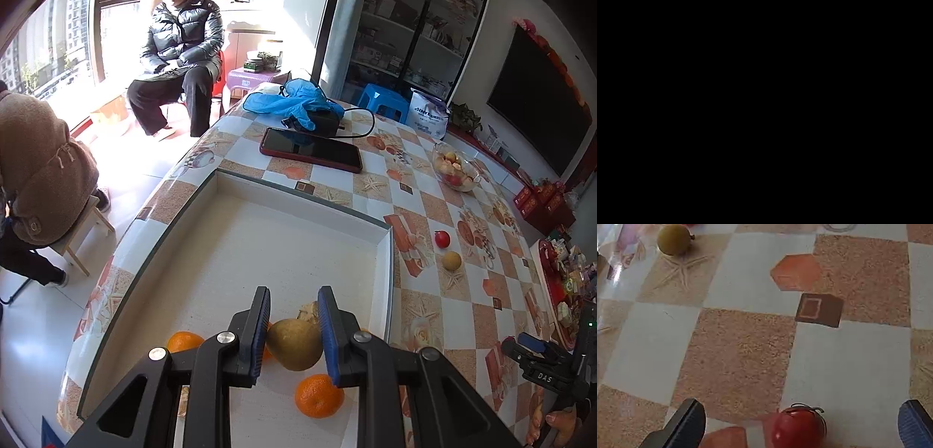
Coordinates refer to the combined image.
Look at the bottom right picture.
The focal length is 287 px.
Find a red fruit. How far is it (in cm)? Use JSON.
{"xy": [798, 433], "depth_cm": 11.4}
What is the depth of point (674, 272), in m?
0.20
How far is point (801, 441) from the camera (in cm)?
11.4
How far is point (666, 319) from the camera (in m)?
0.18
